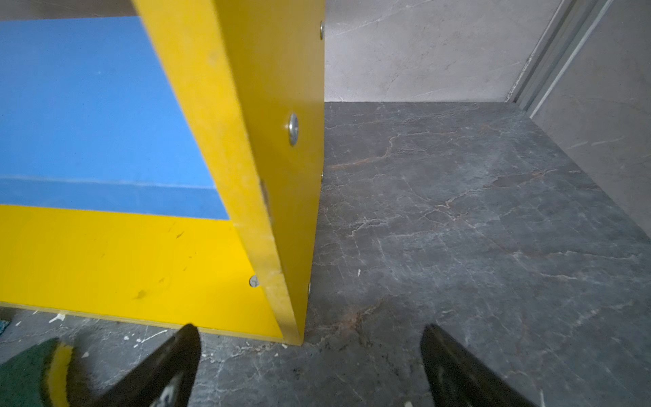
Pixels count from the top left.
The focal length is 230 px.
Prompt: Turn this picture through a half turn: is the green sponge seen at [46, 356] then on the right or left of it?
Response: right

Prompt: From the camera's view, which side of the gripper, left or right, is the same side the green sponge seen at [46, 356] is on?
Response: left

